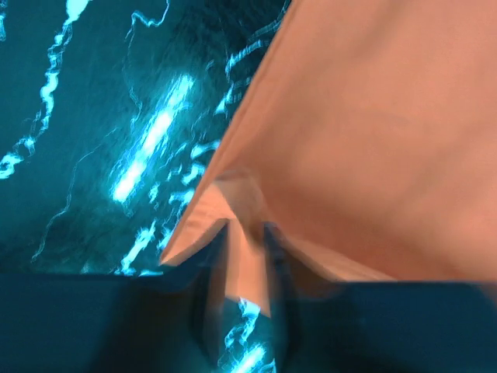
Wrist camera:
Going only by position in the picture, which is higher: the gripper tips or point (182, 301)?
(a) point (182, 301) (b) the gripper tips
(b)
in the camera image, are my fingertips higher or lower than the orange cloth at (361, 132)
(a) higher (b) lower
(b)
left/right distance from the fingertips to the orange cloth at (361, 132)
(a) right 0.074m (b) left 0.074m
(a)
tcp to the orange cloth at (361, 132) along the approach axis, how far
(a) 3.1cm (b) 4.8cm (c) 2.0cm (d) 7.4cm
(d)
